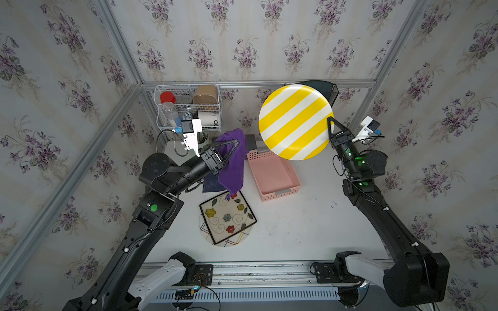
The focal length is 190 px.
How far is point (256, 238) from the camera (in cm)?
84.6
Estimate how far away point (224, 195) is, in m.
0.95
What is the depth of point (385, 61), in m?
0.89
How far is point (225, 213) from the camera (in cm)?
89.5
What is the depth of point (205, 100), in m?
0.92
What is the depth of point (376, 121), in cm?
57.8
